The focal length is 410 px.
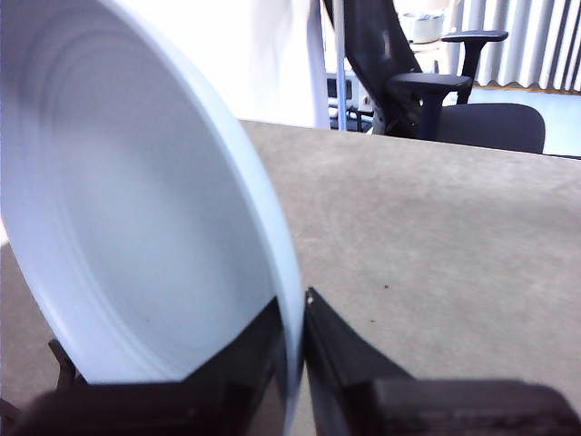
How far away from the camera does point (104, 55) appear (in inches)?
5.46

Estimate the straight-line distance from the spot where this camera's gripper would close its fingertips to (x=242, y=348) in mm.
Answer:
43

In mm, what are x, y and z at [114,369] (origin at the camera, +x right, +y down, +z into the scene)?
(-83, 68, 188)

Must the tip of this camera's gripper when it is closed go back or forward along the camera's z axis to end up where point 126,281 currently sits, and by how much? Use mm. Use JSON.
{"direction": "forward", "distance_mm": 55}

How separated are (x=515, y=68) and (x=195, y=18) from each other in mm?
2624

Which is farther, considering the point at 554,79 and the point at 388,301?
the point at 554,79

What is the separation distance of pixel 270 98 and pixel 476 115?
79.3cm

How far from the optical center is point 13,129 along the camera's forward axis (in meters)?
0.175

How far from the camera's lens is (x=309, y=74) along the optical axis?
1.336 meters

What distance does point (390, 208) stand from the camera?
22.91 inches

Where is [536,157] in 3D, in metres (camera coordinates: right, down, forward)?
(0.378, -0.097, 0.657)

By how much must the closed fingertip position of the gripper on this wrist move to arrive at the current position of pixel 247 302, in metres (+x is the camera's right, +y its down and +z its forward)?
(-0.018, 0.004, 0.016)

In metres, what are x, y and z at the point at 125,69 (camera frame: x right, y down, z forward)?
(-0.057, -0.049, 0.137)

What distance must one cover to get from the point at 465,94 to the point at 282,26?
34.49 inches

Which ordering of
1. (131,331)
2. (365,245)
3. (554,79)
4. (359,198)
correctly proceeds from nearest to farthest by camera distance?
(131,331), (365,245), (359,198), (554,79)

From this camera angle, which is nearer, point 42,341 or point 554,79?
point 42,341

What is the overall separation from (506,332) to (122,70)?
401mm

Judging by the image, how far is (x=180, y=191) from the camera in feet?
0.495

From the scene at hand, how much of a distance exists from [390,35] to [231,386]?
5.439ft

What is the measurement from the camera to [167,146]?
0.144 metres

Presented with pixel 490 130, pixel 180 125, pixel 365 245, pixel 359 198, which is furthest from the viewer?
pixel 490 130

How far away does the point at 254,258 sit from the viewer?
136 mm

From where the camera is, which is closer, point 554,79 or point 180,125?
point 180,125

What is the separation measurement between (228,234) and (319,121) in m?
1.379

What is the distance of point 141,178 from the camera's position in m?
0.160

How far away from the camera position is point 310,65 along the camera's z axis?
1338mm

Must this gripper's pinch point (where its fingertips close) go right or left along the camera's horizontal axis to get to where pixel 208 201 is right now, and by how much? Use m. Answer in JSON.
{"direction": "left", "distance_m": 0.031}
